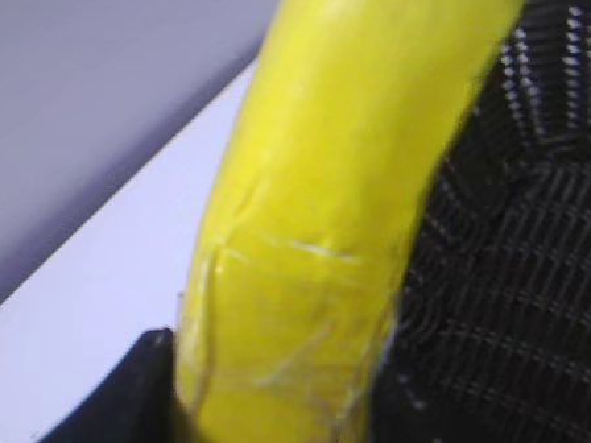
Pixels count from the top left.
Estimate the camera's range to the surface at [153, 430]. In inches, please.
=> 3.8 in.
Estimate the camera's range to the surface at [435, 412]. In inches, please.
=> 3.6 in.
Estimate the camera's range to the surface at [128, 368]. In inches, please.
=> 3.9 in.
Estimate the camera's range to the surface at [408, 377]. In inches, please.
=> 3.9 in.
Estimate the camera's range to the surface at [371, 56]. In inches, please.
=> 3.4 in.
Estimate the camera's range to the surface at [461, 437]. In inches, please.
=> 3.3 in.
